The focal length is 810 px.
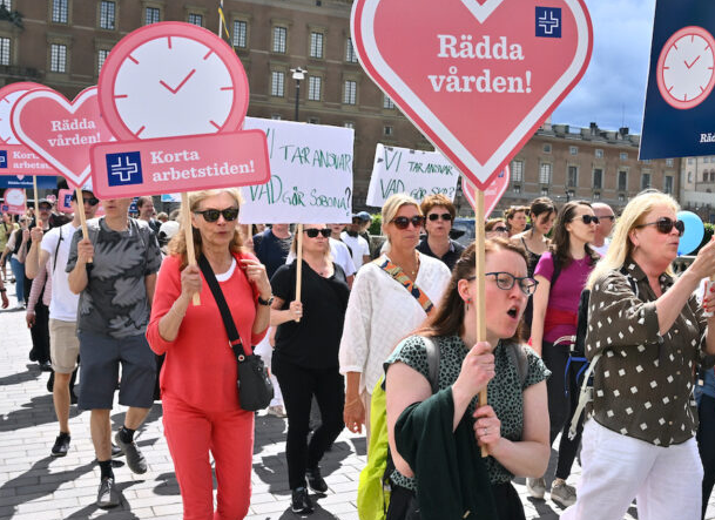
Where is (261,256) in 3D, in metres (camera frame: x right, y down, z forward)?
(-0.96, -0.03, 8.15)

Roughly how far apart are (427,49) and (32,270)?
5.84 metres

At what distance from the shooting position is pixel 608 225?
5.56 metres

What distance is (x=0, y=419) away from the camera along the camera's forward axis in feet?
23.6

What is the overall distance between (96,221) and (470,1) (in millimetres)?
3562

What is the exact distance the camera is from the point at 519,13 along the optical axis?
2.54 meters

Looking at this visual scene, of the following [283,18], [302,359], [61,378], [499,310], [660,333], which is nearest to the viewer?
[499,310]

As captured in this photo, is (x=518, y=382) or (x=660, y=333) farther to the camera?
(x=660, y=333)

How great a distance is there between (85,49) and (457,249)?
199 ft

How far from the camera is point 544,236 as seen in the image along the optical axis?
7112 millimetres

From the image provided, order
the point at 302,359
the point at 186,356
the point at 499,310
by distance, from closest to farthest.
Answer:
the point at 499,310 → the point at 186,356 → the point at 302,359

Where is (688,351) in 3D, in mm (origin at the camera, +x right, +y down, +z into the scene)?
(1326, 366, 3170)

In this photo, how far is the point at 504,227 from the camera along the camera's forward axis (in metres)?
7.92

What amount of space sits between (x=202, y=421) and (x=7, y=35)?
6222cm

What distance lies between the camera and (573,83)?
102 inches

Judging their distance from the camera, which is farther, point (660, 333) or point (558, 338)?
point (558, 338)

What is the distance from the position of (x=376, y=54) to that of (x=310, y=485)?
142 inches

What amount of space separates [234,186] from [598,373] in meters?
1.81

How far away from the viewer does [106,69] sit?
152 inches

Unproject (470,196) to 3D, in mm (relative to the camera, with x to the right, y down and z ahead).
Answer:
(471, -264, 3367)

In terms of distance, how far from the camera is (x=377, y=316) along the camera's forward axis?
426 cm

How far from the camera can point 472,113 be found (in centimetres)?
254
